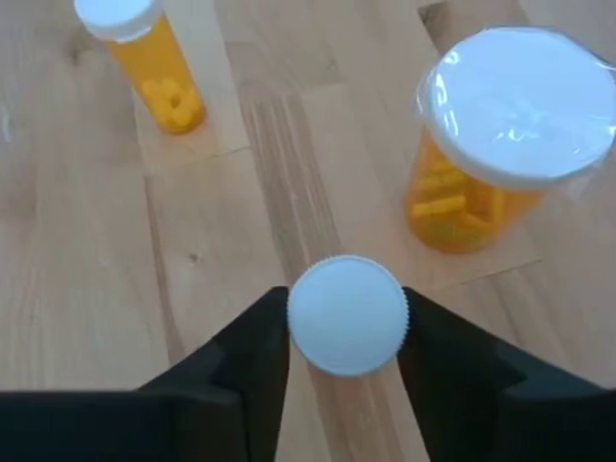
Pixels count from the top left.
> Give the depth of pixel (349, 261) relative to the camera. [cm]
The camera is separated from pixel (349, 261) by 9.2 cm.
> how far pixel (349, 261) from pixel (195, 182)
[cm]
The 3D distance between pixel (349, 261) and pixel (195, 182) comes to 10.2 cm.
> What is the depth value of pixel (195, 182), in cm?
The scene depth at pixel (195, 182) is 17.3 cm.
